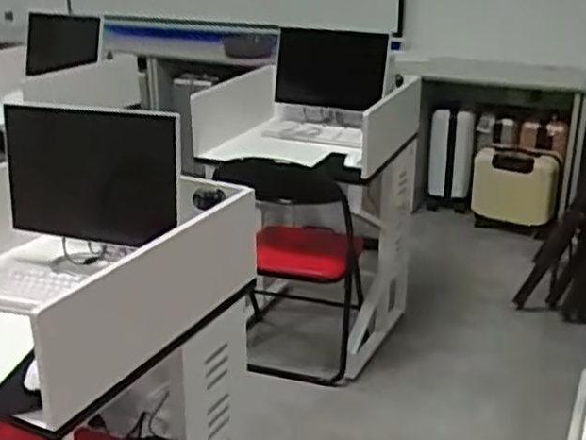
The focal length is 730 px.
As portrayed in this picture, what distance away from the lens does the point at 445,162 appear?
7.977 ft

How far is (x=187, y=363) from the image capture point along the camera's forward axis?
50.40 inches

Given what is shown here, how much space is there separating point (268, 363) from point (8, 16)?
3.768ft

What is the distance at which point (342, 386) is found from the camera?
1998 mm

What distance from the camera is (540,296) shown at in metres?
2.206

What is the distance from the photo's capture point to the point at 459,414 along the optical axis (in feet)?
6.254

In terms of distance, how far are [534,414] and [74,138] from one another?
136.0 cm

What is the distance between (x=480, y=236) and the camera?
2352 millimetres

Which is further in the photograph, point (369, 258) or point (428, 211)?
point (428, 211)

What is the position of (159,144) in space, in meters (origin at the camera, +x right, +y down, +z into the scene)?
(-0.207, -0.117, 1.141)

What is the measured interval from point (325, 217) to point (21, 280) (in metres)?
0.788

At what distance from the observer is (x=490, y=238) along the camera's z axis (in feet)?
7.589

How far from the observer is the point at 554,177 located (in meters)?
2.287

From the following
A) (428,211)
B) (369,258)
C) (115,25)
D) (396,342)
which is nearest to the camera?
(115,25)

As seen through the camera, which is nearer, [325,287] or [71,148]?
[71,148]

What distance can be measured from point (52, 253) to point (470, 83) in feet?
3.652

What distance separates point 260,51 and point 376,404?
96.1 centimetres

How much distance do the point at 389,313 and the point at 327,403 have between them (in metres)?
0.311

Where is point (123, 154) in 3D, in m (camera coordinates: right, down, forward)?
(-0.272, -0.105, 1.178)

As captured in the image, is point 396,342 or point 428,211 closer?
point 396,342

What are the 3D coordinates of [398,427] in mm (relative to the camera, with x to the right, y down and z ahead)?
(273, 535, 1891)

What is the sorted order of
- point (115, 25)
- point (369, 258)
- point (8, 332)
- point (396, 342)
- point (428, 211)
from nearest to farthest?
point (8, 332) → point (115, 25) → point (369, 258) → point (396, 342) → point (428, 211)

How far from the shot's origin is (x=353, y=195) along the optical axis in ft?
5.438
